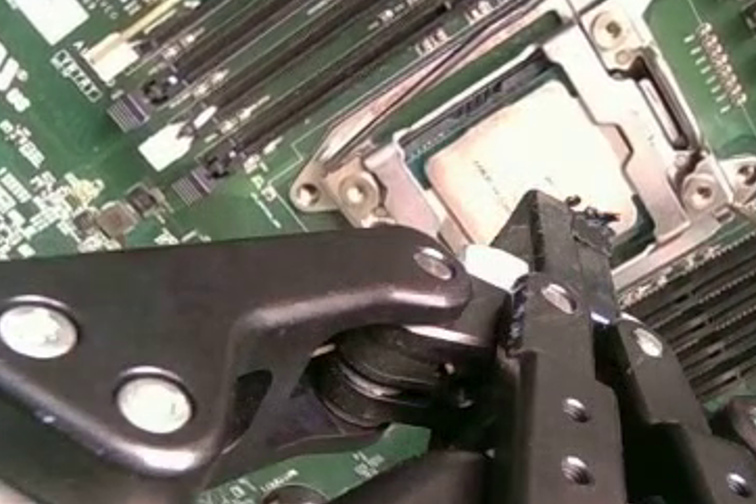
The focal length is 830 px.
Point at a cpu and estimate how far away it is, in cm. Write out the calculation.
Location: (521, 159)
Edges: (468, 236), (606, 138)
Apparent span = sqrt((606 - 468)**2 + (236 - 138)**2) = 169 px
Real span ~ 4.0 cm
Distance = focal length * real span / apparent span = 830 * 4.0 / 169 = 19.6 cm
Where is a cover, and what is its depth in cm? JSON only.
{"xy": [631, 78], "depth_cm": 19.1}
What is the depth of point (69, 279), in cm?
7.7
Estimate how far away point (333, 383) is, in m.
0.11
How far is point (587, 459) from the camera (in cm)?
8.7
